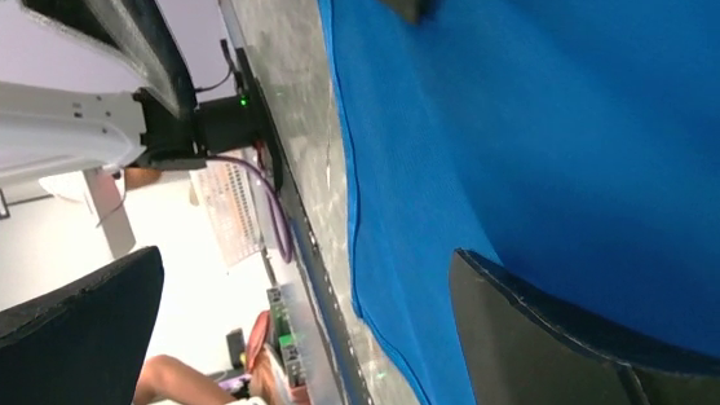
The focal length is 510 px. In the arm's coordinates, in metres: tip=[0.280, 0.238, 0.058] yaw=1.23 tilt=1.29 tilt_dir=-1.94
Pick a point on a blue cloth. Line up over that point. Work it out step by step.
Blue cloth: at (537, 128)
Where the gripper would land: (446, 227)
Error right in the image ≈ 0.020 m
Error up in the image ≈ 0.056 m
Image right, in the arm's axes = (cos(yaw), sin(yaw)) = (cos(1.23), sin(1.23)) = (0.334, 0.942)
Image up, in the arm's axes = (-sin(yaw), cos(yaw)) = (-0.942, 0.334)
Move = error right × image right + error up × image up = 0.020 × (0.334, 0.942) + 0.056 × (-0.942, 0.334) = (-0.046, 0.038) m
Goal = tip + move = (0.280, 0.238) + (-0.046, 0.038) = (0.234, 0.276) m
Length of the move = √((-0.046)² + 0.038²) = 0.060 m
Already lined up (within 0.02 m)? 0.060 ≥ 0.02, so no
